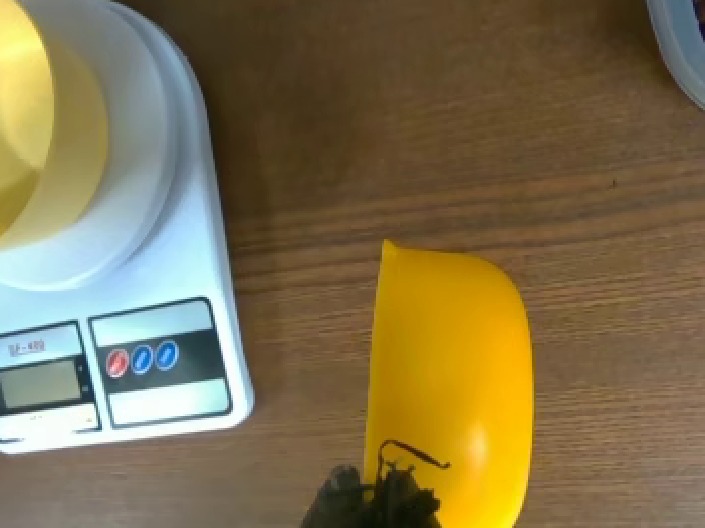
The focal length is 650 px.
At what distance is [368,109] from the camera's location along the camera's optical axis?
303 mm

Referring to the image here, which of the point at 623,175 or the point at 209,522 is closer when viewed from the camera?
the point at 623,175

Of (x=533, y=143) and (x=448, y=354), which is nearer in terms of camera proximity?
(x=448, y=354)

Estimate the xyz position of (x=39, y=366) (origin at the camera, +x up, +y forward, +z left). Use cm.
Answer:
(-5.2, 33.5, 15.8)

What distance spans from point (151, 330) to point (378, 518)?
251 mm

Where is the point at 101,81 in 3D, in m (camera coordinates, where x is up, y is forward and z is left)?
(0.083, 0.298, 0.113)

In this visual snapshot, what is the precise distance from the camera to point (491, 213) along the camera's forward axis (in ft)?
0.928

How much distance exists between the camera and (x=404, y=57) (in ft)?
0.978

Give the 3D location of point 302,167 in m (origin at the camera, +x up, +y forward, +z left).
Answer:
(0.046, 0.312, 0.024)

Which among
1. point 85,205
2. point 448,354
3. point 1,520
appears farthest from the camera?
point 1,520

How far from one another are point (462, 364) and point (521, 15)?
0.215 m

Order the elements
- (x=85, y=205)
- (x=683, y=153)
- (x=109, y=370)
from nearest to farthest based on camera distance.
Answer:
(x=683, y=153)
(x=85, y=205)
(x=109, y=370)

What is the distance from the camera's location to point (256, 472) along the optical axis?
1.036 feet

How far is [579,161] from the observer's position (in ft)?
0.891

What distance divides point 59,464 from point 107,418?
55 millimetres

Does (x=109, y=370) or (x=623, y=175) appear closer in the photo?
(x=623, y=175)

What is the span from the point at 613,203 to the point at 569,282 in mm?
37

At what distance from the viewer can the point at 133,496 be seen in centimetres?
33.7

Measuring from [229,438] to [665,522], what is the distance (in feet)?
0.648

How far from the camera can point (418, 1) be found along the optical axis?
11.69 inches

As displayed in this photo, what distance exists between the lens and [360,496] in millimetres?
84

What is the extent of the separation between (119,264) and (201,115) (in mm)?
80

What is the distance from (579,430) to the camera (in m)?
0.268
